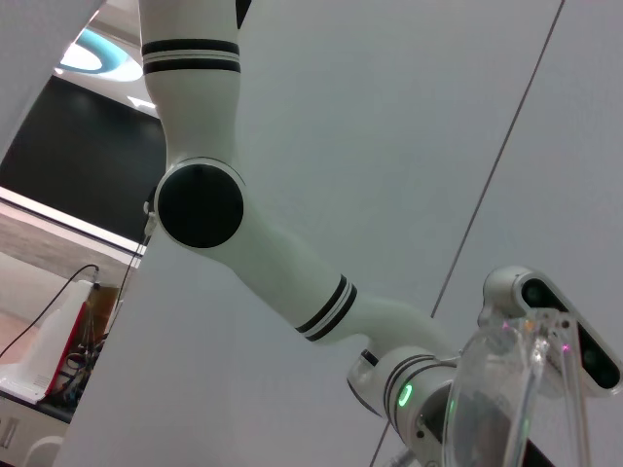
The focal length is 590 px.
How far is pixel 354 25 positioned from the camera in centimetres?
78.7

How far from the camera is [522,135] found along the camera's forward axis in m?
0.78

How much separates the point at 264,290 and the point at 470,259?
41.5 centimetres

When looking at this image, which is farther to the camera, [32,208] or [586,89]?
[32,208]

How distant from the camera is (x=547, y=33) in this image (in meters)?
0.79

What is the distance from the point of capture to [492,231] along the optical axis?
0.78 meters

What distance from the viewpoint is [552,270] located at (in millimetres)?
771

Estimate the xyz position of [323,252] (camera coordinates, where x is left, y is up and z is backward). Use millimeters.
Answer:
(-8, -22, -779)

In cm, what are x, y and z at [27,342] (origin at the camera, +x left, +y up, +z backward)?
(121.2, -44.9, -248.9)

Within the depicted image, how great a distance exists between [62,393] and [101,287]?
1.364ft

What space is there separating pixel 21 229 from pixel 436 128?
19.518 ft

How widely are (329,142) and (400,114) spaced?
0.10m

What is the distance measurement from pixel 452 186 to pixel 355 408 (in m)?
0.32

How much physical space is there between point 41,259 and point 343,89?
5.77 m

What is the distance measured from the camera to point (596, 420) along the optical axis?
2.503 feet

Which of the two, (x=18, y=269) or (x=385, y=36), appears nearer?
(x=385, y=36)

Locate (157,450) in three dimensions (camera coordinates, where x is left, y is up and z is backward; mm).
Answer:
(209, -281, -774)

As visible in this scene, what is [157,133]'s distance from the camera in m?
5.32

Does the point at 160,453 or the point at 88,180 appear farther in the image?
the point at 88,180

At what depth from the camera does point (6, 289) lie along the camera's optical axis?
4432mm

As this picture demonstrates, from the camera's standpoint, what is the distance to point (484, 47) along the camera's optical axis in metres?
0.79
